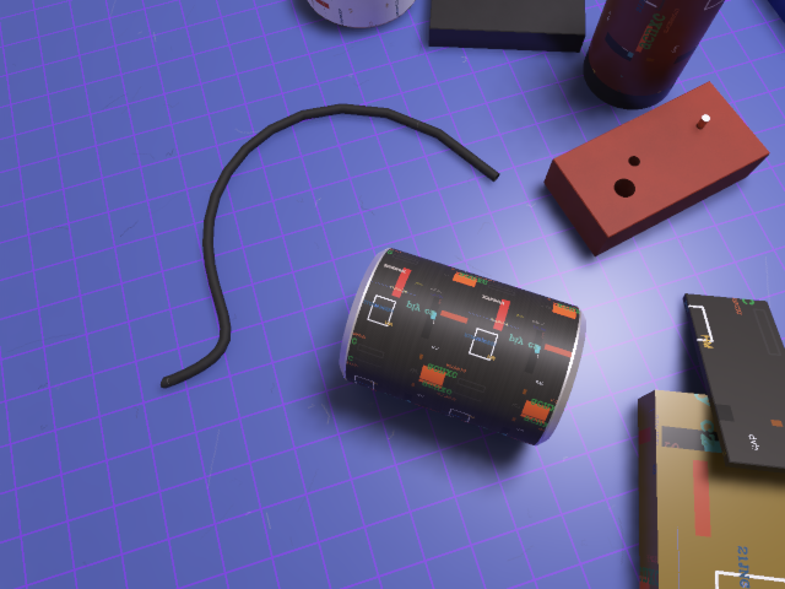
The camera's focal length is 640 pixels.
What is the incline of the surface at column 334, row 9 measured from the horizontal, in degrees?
90
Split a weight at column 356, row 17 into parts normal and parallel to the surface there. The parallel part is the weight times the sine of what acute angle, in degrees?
90
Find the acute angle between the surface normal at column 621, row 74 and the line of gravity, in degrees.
90
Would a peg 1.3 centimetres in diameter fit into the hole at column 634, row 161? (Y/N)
N
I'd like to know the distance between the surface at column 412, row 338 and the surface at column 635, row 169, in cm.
17.8
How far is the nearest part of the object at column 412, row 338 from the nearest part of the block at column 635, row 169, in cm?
5.3
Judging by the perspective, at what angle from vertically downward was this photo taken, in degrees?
19
